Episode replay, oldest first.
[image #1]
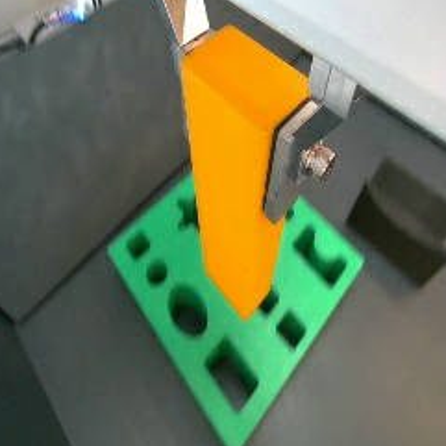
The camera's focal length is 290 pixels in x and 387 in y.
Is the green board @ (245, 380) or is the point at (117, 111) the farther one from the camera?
The point at (117, 111).
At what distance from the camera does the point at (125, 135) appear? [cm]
42.5 cm.
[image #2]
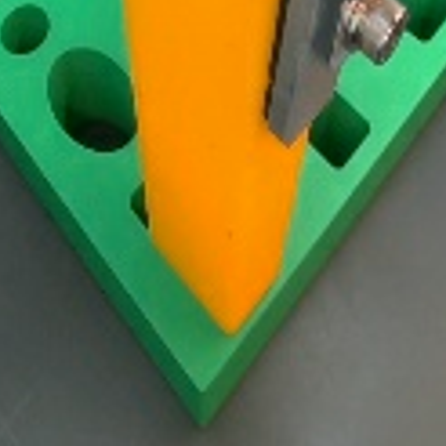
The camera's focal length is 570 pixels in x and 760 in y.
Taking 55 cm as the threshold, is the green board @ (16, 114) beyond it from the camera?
No.
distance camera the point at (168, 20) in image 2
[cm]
14.3 cm.
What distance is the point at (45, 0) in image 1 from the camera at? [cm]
69.8 cm.
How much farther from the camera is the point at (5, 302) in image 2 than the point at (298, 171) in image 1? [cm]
16.6 cm.
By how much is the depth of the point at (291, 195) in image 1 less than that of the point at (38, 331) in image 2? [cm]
14.3 cm.
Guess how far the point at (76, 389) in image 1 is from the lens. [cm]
33.6 cm.
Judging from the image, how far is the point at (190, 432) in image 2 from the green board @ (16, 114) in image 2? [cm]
14.0 cm.
